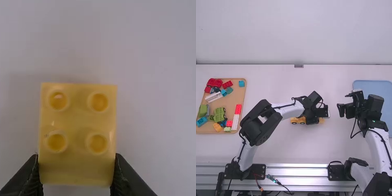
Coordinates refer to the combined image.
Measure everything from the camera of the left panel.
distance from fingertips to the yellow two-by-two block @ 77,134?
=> Something like 19 mm.
